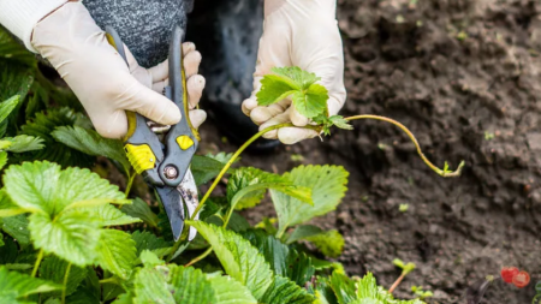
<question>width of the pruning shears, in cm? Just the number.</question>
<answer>6.9</answer>
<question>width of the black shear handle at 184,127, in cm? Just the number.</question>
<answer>1.9</answer>
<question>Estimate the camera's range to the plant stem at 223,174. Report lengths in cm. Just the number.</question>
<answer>78.4</answer>
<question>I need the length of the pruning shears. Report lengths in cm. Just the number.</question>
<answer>20.2</answer>
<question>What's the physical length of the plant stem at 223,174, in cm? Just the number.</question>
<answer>15.9</answer>
